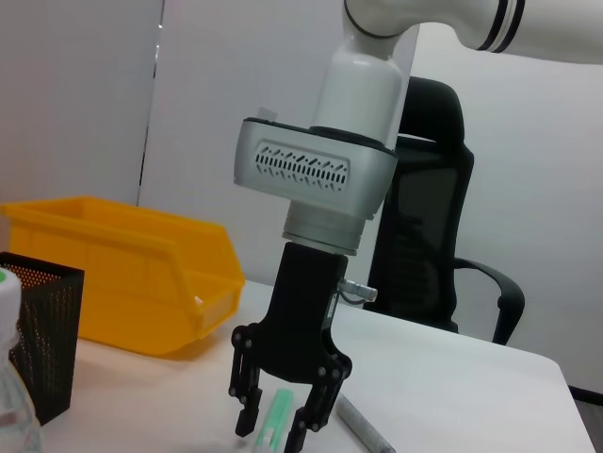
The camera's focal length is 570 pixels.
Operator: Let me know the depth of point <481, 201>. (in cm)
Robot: 255.5
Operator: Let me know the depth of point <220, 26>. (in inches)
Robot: 35.2
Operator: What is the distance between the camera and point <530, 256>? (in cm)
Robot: 254.6
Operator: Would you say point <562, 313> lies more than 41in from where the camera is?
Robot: yes
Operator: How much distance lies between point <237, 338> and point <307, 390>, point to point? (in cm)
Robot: 16.8
